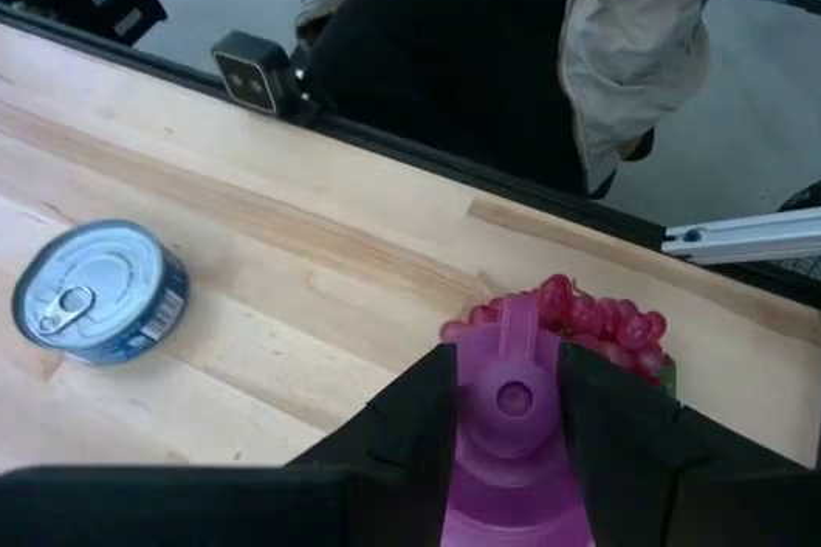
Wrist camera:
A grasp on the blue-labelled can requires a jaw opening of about 9 centimetres.
